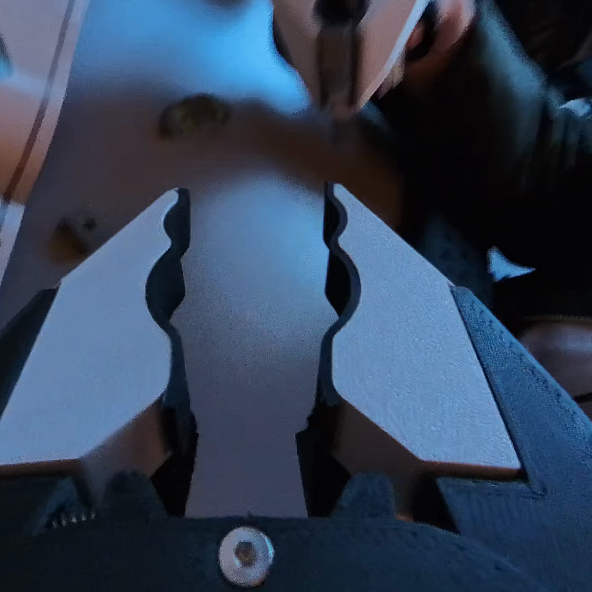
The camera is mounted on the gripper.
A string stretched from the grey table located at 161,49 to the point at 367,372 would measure 8.7 in.
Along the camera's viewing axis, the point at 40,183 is 6.5 in out.
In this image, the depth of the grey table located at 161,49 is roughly 8.9 in.
